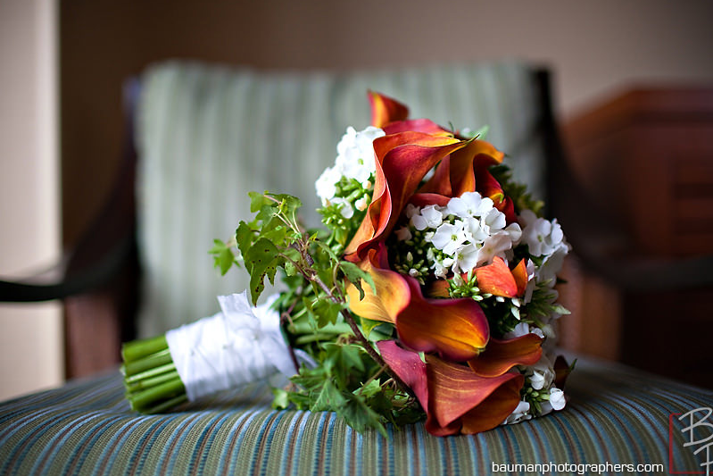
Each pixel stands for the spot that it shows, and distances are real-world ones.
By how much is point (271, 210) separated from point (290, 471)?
6.8 inches

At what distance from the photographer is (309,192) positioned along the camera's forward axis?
2.86 feet

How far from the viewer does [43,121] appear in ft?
3.35

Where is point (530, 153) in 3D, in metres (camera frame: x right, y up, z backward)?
(0.27, 0.13, -0.88)

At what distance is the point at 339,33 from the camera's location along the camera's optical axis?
4.73 feet

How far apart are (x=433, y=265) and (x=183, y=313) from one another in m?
0.55

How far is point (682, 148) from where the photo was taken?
103 cm

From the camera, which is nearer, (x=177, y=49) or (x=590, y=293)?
(x=590, y=293)

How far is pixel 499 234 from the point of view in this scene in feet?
1.26

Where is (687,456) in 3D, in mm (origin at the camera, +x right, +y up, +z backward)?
(220, -145, -375)

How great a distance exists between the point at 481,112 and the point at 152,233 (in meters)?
0.54

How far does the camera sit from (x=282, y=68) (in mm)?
1440

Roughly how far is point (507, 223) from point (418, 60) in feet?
3.77

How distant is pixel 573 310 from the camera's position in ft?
2.78

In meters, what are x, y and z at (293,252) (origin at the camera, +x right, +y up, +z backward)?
(-0.05, -0.01, -0.40)

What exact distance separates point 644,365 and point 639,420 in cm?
54

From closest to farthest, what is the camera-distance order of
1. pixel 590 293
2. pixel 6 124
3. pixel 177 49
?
pixel 590 293, pixel 6 124, pixel 177 49

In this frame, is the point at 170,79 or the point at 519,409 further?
the point at 170,79

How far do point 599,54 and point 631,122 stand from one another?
57cm

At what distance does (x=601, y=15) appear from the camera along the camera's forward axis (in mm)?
1495

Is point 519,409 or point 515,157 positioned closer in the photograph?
point 519,409

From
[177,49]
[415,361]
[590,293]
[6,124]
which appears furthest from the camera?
[177,49]

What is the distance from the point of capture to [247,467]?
37 centimetres
